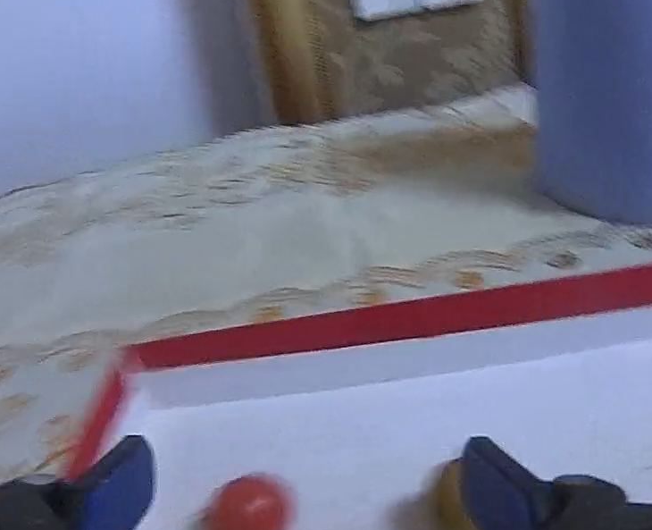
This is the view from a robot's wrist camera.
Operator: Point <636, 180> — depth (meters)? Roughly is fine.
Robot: Roughly 0.34 m.
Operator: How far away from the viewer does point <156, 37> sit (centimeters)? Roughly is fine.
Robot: Roughly 84 cm.
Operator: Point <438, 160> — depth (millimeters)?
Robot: Roughly 477 mm.
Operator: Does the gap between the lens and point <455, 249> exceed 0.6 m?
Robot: No.
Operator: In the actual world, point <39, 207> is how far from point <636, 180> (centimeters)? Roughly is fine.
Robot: Roughly 48 cm.
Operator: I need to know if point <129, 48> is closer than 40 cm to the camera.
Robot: No.
